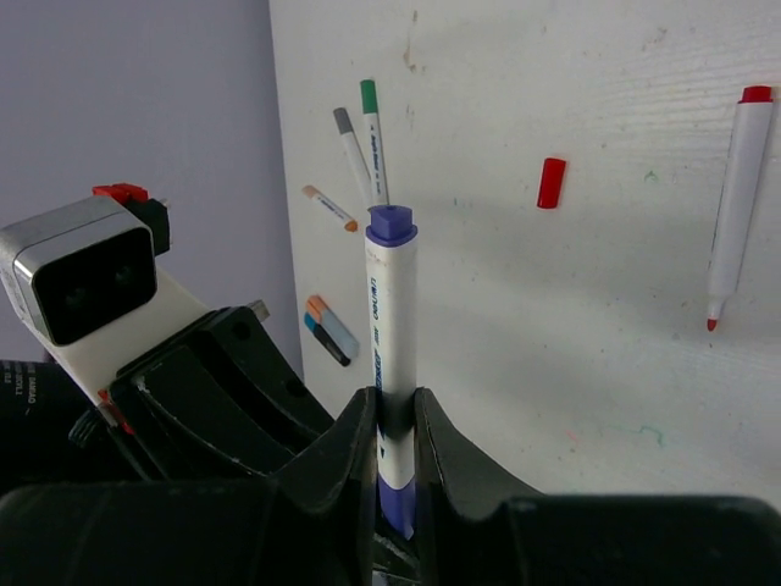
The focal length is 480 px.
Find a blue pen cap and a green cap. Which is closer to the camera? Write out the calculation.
Blue pen cap: pixel (392, 228), depth ≈ 11.3 cm
Green cap: pixel (367, 86), depth ≈ 44.4 cm
Depths: 11.3 < 44.4
Closer to the camera: blue pen cap
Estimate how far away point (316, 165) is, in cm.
57.6
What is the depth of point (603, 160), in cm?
27.2
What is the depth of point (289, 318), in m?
0.76
